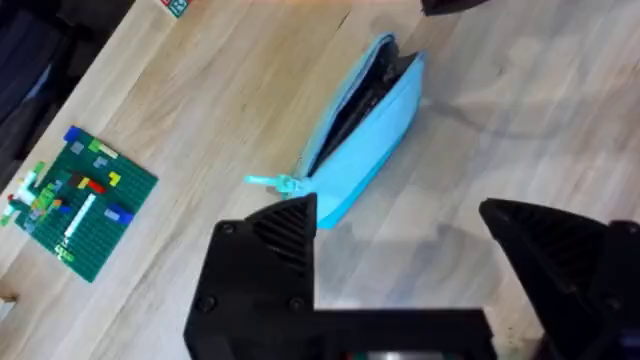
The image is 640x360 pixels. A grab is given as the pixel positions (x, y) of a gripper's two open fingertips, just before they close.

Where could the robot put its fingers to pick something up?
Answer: [[112, 224], [128, 200]]

